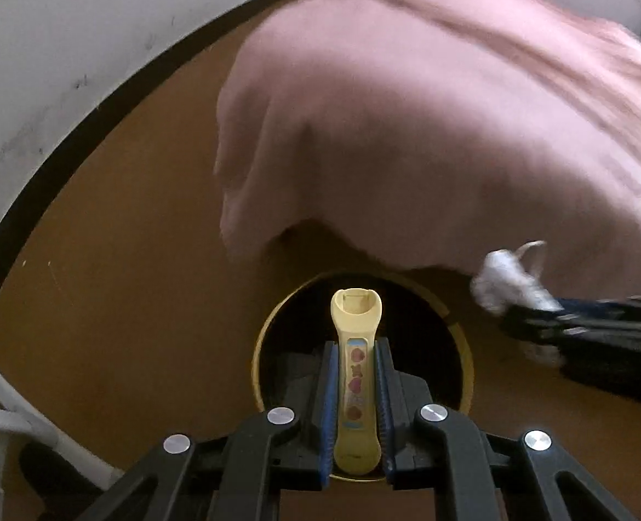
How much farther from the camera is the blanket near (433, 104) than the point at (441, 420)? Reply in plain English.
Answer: From the viewpoint, the blanket near (433, 104) is farther than the point at (441, 420) by approximately 19.9 cm.
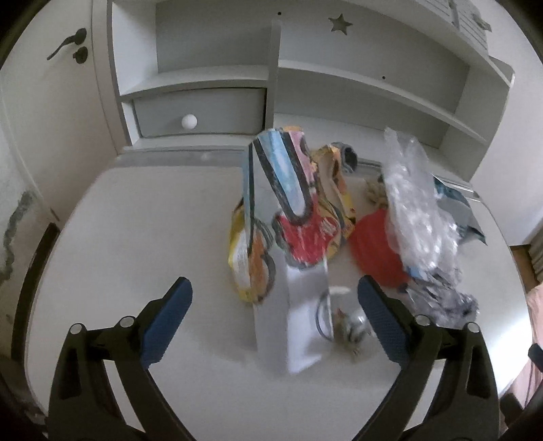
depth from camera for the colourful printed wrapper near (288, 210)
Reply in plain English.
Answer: Relative to the camera, the colourful printed wrapper near (288, 210) sits at a depth of 10.7 cm.
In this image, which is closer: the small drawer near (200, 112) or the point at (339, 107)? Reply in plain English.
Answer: Of the small drawer near (200, 112) and the point at (339, 107), the one in front from the camera's view is the small drawer near (200, 112).
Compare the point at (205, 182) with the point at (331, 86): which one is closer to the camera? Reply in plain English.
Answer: Of the point at (205, 182) and the point at (331, 86), the shallower in depth is the point at (205, 182).
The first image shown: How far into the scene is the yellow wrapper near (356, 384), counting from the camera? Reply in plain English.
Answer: Seen from the camera, the yellow wrapper near (356, 384) lies at a depth of 11.1 cm.
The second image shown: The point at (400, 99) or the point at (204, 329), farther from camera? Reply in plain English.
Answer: Of the point at (400, 99) and the point at (204, 329), the one sitting further away is the point at (400, 99).
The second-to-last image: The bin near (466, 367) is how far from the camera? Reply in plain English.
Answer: From the look of it, the bin near (466, 367) is 35.3 cm from the camera.
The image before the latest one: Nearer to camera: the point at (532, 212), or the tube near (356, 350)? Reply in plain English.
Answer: From the camera's viewpoint, the closer of the point at (532, 212) and the tube near (356, 350) is the tube near (356, 350).
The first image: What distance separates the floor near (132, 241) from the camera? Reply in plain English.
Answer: The floor near (132, 241) is at a depth of 63.2 cm.
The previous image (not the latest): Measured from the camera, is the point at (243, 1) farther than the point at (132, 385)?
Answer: Yes
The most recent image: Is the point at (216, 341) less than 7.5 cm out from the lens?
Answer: No
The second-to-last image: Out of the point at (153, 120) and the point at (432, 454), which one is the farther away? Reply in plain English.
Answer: Of the point at (153, 120) and the point at (432, 454), the one with the larger depth is the point at (153, 120).
